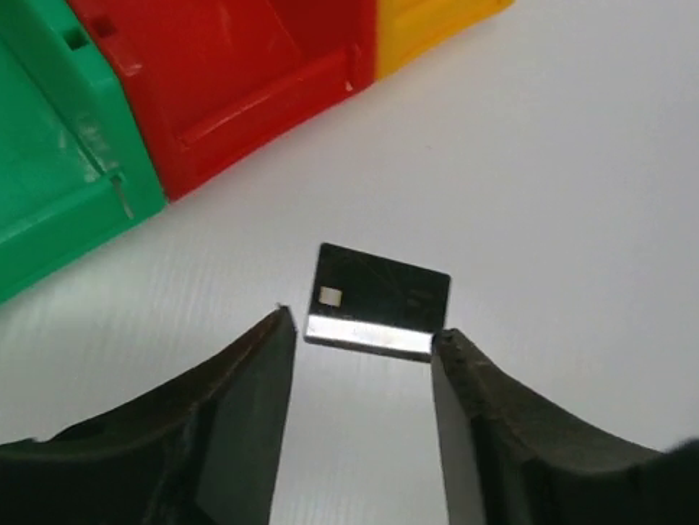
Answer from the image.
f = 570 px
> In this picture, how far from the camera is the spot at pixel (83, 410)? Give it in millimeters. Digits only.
248
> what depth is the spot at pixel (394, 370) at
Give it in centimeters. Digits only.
31.5
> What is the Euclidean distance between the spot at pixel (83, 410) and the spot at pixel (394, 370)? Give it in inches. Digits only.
6.1
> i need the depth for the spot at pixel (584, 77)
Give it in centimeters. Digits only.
40.4
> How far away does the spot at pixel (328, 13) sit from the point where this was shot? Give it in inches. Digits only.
10.8
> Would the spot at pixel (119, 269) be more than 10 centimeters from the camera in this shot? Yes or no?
yes
